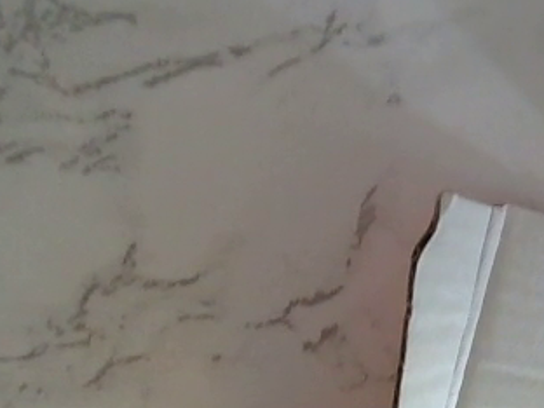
Let me know whether point 518,276 is farther from the camera than 7 in. no
Please estimate how far point 93,384 lies from point 192,89. Measure in inches. 1.9
Can you tell if point 142,401 is more than 5.8 in away from the camera? no
If I'm looking through this camera, how far away is point 459,231 (inches)? 4.6
What depth would a depth sensor at the camera report for point 192,89 (inches)? 4.4
I'd like to know the distance between point 142,401 and point 354,211. Measure in inches. 1.8
i need the depth for point 93,384
Measure in inches. 4.4
How far away does point 163,42 sit from the point where this was shot (inches)? 4.3
